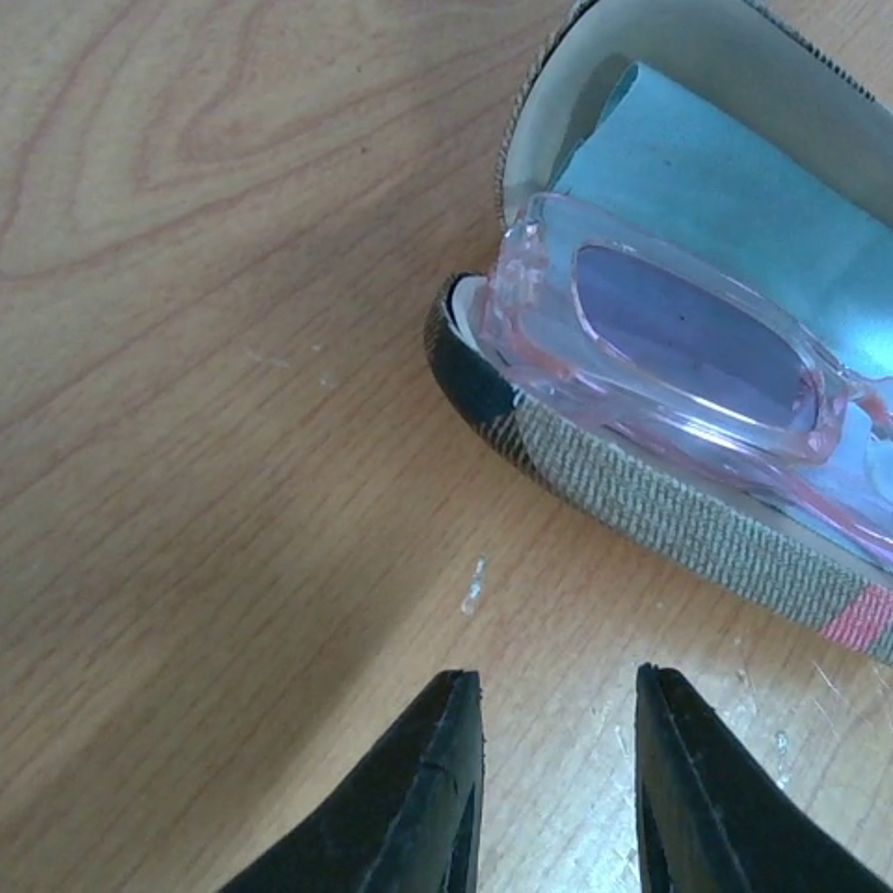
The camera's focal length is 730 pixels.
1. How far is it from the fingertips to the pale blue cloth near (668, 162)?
9.8 cm
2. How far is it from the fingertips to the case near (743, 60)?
10.8 cm
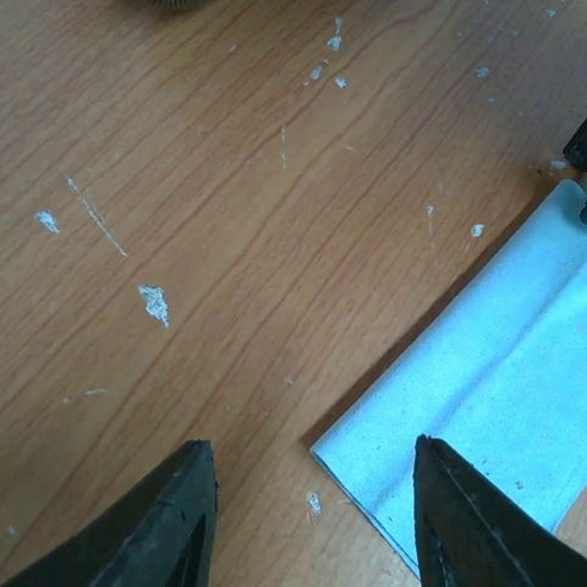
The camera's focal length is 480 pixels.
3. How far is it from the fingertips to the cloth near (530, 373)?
9.3 cm
